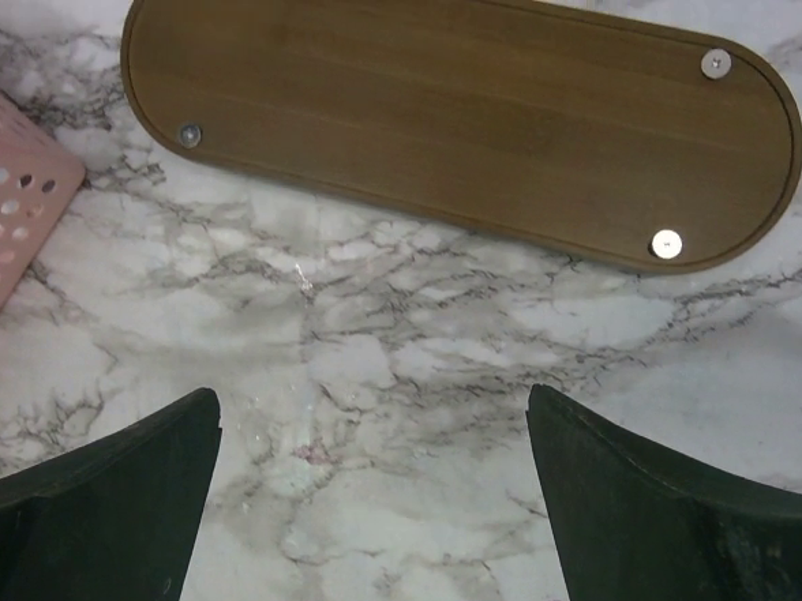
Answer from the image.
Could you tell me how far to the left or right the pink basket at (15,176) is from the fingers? Left 17.0 centimetres.
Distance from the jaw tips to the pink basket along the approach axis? Approx. 13.3 centimetres.
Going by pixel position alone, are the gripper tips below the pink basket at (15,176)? Yes.
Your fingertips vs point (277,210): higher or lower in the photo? Lower.
